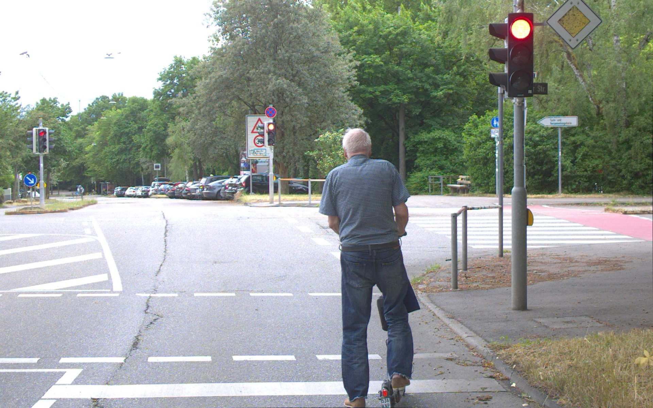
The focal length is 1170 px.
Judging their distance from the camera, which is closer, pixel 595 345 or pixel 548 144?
pixel 595 345

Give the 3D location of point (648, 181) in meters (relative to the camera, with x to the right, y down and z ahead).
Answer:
(11.89, -0.67, 42.71)

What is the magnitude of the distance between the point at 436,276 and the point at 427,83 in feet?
146

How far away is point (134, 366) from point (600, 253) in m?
13.1

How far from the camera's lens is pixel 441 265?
18290mm

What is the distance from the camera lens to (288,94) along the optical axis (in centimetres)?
5107

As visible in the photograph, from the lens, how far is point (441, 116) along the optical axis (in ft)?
205

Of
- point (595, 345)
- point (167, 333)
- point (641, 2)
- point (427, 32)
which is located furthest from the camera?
point (427, 32)

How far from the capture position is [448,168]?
5988 centimetres

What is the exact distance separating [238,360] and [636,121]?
36.7 m

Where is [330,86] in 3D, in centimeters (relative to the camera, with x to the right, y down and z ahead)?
(26, -504, 5203)

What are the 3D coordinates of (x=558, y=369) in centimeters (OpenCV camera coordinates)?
(164, 118, 817)

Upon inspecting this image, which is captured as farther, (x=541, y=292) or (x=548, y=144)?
(x=548, y=144)

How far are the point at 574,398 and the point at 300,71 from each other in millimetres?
44461

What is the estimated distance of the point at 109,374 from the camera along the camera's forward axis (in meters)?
8.90

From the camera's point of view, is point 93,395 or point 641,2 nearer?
point 93,395

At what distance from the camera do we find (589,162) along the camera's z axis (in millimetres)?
43553

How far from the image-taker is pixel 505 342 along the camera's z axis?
10.4 metres

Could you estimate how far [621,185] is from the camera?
43406 mm

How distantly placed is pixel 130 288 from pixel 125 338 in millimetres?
4271

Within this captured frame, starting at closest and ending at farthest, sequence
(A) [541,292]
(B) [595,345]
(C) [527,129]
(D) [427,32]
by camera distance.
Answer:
1. (B) [595,345]
2. (A) [541,292]
3. (C) [527,129]
4. (D) [427,32]

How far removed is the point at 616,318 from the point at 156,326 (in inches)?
181

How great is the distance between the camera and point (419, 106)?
61.2 metres
